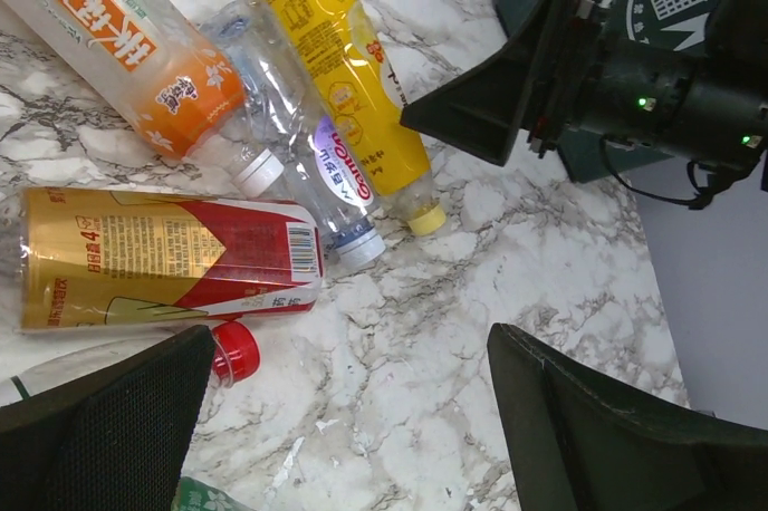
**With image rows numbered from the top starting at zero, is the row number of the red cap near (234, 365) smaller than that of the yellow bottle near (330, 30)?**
no

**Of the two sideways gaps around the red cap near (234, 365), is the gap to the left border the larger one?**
no

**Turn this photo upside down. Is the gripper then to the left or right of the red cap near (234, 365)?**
left

